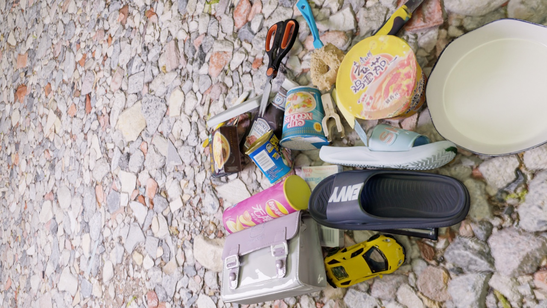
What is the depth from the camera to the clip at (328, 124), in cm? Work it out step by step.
Opposite edges: (327, 93), (341, 137)
Real span across the view ≈ 8.8 cm
Apparent span = √((341 − 327)² + (137 − 93)²) = 46 px
Focal length ≈ 390 px
Depth = focal length × real span ÷ apparent span = 390 × 8.8 ÷ 46 = 74.6 cm
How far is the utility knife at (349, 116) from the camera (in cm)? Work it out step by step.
Opposite edges: (331, 92), (367, 144)
Real span across the view ≈ 11.4 cm
Apparent span = √((367 − 331)² + (144 − 92)²) = 63 px
Depth = focal length × real span ÷ apparent span = 390 × 11.4 ÷ 63 = 70.6 cm
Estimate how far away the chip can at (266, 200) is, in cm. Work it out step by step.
Opposite edges: (222, 218), (310, 189)
Real span across the view ≈ 19.3 cm
Apparent span = √((310 − 222)² + (218 − 189)²) = 93 px
Depth = focal length × real span ÷ apparent span = 390 × 19.3 ÷ 93 = 80.9 cm
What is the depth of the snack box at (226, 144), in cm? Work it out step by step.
Opposite edges: (223, 122), (226, 175)
Real span across the view ≈ 12.2 cm
Apparent span = √((226 − 223)² + (175 − 122)²) = 53 px
Depth = focal length × real span ÷ apparent span = 390 × 12.2 ÷ 53 = 89.8 cm
